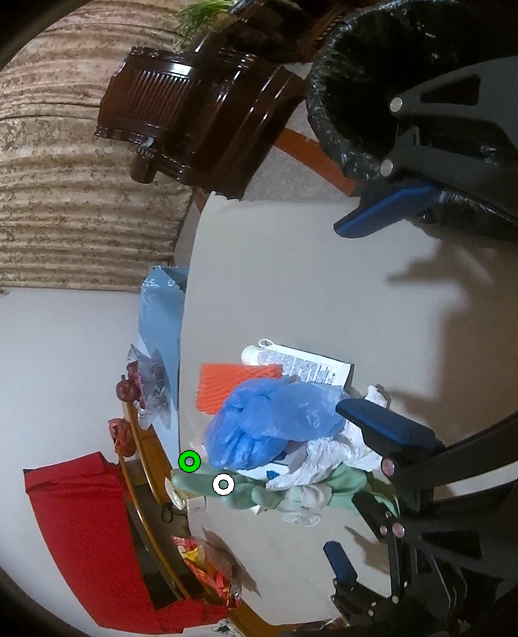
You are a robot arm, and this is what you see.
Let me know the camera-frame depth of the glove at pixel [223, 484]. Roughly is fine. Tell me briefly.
About 0.19 meters from the camera.
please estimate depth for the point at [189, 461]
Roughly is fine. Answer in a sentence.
Its depth is about 0.21 meters.
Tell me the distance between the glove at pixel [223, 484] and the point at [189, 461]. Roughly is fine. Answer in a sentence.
It's about 0.04 meters.
